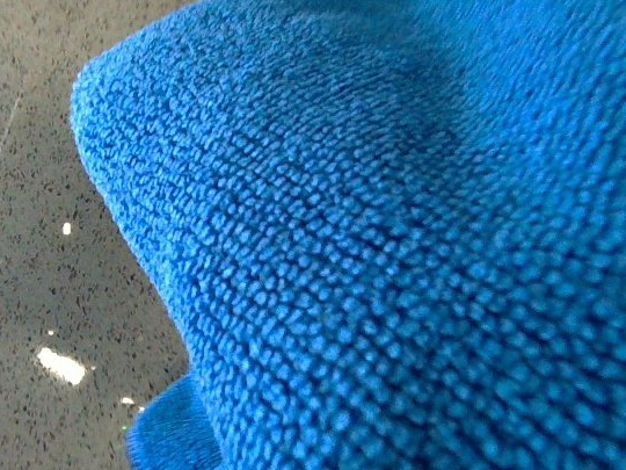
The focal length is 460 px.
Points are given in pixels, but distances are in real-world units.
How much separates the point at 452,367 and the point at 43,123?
0.770 feet

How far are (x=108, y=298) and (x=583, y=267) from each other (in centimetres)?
18.6

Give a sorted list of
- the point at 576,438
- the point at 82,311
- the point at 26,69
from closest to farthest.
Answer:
the point at 576,438 < the point at 82,311 < the point at 26,69

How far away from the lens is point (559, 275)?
0.224ft

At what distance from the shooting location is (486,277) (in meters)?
0.070

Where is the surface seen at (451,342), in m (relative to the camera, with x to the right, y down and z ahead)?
(0.019, 0.015, 0.065)

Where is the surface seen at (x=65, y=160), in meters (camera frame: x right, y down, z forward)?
(-0.119, -0.036, 0.217)

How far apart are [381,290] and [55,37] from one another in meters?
0.238

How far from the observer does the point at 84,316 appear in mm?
203

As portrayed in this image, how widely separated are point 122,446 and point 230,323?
0.513 feet

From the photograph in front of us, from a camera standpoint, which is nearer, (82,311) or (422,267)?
(422,267)

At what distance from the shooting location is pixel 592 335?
62 mm

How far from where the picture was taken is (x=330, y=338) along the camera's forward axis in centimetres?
6.7

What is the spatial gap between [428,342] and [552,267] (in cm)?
2.2

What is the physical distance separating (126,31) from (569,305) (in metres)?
0.219

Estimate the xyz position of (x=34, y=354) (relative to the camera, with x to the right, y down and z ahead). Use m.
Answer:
(-0.132, 0.056, 0.210)

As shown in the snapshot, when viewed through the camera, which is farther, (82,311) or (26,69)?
(26,69)

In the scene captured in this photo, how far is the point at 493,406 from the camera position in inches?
2.33

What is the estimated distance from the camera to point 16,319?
21.6cm

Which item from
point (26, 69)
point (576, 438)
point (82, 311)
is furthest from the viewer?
point (26, 69)

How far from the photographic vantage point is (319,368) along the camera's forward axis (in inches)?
2.50

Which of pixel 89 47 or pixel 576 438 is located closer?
pixel 576 438

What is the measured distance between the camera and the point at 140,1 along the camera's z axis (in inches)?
8.40
